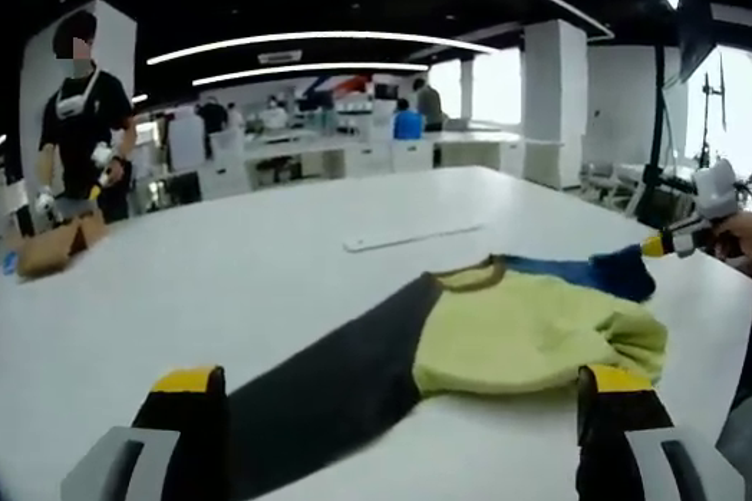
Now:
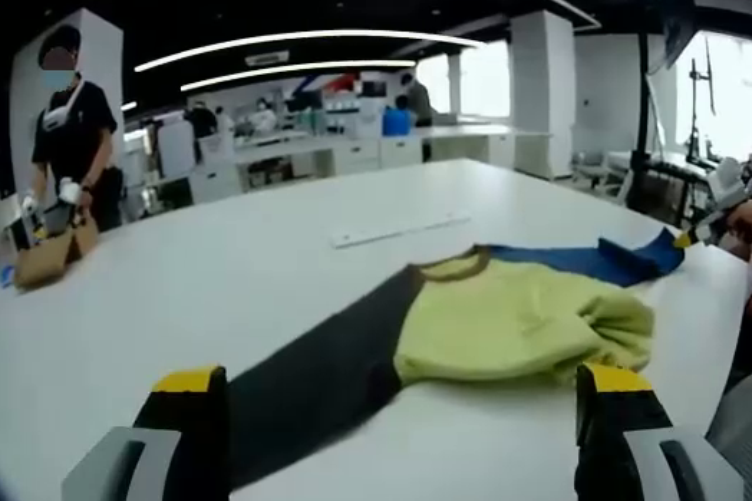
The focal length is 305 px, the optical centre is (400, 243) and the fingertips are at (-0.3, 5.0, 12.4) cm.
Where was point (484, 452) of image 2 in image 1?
[502, 466]
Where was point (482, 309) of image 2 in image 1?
[500, 321]
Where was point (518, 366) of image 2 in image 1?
[537, 381]
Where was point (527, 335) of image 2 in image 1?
[545, 349]
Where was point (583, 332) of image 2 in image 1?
[600, 347]
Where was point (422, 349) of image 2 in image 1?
[441, 360]
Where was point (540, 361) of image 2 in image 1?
[558, 376]
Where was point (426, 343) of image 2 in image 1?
[445, 354]
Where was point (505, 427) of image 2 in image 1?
[524, 441]
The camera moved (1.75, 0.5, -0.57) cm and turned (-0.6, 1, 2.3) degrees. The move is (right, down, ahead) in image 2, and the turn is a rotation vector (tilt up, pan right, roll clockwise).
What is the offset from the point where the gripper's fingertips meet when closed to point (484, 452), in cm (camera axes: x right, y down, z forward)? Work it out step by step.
Match in image 1: (502, 466)
Lens distortion: too large to triangulate
Estimated depth ≈ 18.4 cm
Right of the camera ≈ 6.3 cm
Down from the camera ≈ 15.8 cm
Offset = (right, down, depth) - fingertips = (6.3, 15.8, 18.4) - (-0.3, 5.0, 12.4) = (6.6, 10.8, 6.0) cm
Between the fingers? no
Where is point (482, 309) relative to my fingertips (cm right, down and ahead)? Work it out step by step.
Match in image 1: (500, 321)
Lens distortion: too large to triangulate
Estimated depth ≈ 34.1 cm
Right of the camera ≈ 9.6 cm
Down from the camera ≈ 7.6 cm
Offset = (right, down, depth) - fingertips = (9.6, 7.6, 34.1) - (-0.3, 5.0, 12.4) = (9.9, 2.6, 21.7) cm
Between the fingers? no
